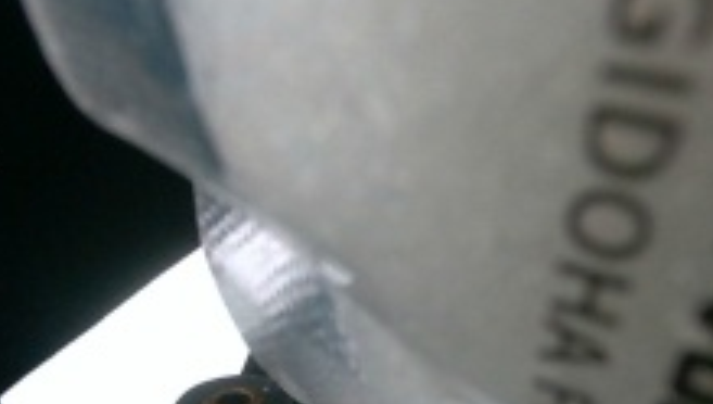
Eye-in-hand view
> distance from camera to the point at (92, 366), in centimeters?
37.4
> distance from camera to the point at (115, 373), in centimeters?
36.3
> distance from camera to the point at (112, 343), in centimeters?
38.1
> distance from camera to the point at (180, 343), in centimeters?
35.9
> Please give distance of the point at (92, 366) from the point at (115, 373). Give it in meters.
0.019
